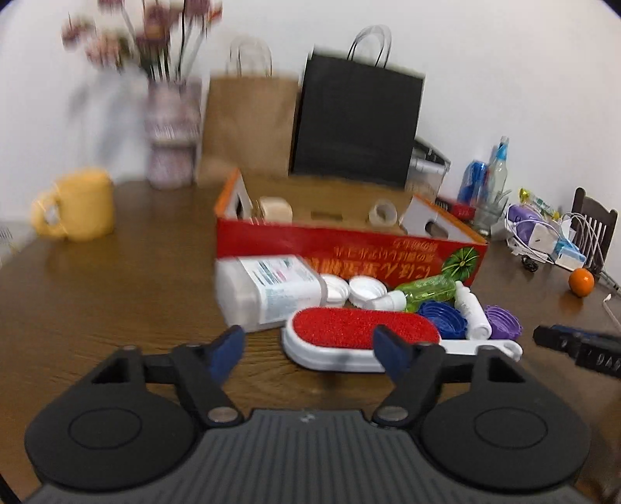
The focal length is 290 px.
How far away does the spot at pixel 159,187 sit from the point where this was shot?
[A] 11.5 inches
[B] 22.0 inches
[B] 22.0 inches

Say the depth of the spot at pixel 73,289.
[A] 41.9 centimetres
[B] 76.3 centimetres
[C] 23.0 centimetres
[C] 23.0 centimetres

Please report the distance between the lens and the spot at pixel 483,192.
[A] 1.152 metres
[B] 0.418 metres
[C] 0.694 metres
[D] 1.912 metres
[C] 0.694 metres

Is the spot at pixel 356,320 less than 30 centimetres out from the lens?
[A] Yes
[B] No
[A] Yes

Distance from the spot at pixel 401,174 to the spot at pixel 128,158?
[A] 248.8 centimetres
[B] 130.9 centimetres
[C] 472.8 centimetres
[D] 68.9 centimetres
[D] 68.9 centimetres

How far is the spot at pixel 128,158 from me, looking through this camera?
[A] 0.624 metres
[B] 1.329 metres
[A] 0.624 metres

